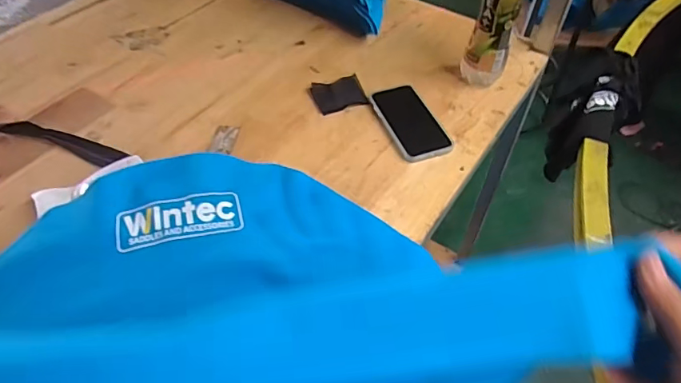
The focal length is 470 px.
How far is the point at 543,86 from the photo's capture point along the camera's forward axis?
1866mm

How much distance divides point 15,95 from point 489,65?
2.320 feet

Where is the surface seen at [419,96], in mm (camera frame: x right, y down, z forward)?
(118, -142, 705)

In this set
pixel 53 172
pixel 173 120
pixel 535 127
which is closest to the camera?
pixel 53 172

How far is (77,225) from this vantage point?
0.474m

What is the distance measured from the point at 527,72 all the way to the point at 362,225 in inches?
17.93

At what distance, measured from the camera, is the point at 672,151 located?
172.6 cm

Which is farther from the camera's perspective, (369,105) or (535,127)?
(535,127)

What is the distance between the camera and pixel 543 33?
0.784 metres

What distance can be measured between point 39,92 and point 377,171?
52.6 cm

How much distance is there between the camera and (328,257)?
474 millimetres

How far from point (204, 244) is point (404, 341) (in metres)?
0.220

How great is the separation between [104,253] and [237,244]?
129 mm

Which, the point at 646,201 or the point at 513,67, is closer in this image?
the point at 513,67

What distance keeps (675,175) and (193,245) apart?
1.887m

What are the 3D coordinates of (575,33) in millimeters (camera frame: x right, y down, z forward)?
(808, -539, 1623)

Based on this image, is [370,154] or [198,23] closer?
[370,154]

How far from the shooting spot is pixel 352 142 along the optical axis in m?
0.658

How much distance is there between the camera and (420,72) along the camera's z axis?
75.3 centimetres

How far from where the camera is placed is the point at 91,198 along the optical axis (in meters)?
0.496

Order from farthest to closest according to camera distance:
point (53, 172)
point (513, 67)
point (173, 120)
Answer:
point (513, 67), point (173, 120), point (53, 172)

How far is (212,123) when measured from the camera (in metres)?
0.676

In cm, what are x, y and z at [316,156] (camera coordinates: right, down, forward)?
(-3.2, -4.7, 63.8)
